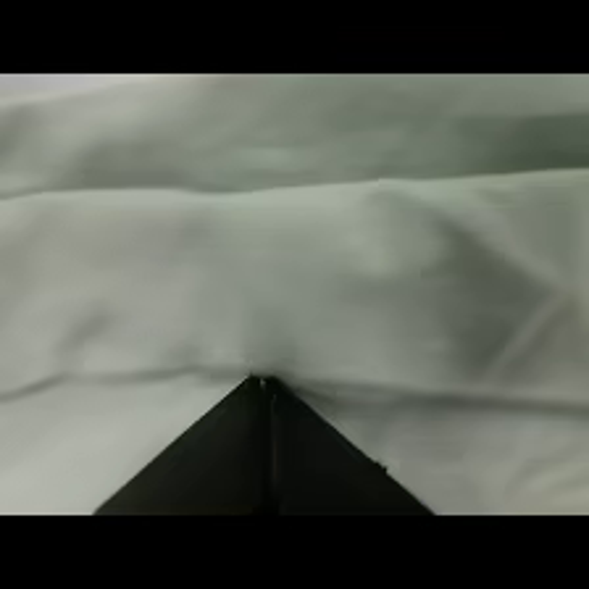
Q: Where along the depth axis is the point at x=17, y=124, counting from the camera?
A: around 0.177 metres
